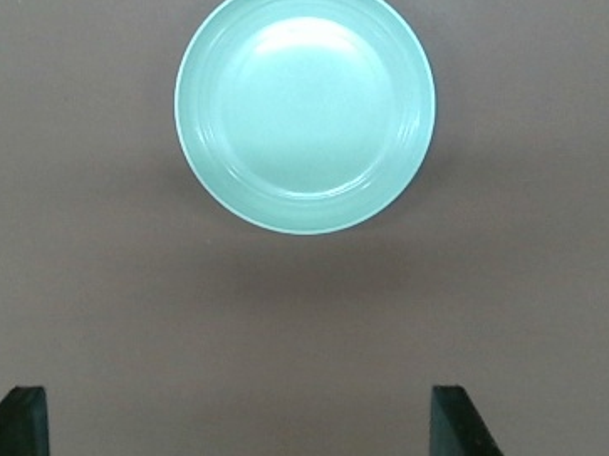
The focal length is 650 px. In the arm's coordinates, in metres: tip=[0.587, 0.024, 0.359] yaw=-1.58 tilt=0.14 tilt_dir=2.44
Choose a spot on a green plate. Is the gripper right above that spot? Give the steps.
Green plate: at (306, 106)
Spot straight below the gripper: (309, 144)
Offset right in the picture ~ -0.002 m
Offset up in the picture ~ 0.030 m
Picture right, in the arm's axes = (cos(yaw), sin(yaw)) = (cos(-1.58), sin(-1.58)) = (-0.009, -1.000)
Picture up, in the arm's axes = (-sin(yaw), cos(yaw)) = (1.000, -0.009)
Move = offset right * picture right + offset up * picture up = -0.002 * (-0.009, -1.000) + 0.030 * (1.000, -0.009) = (0.030, 0.002) m
Target = tip + move = (0.587, 0.024) + (0.030, 0.002) = (0.617, 0.026) m
Distance to move = sqrt(0.030**2 + 0.002**2) = 0.030 m
Lined up (within 0.02 m)? 0.030 >= 0.02, so no
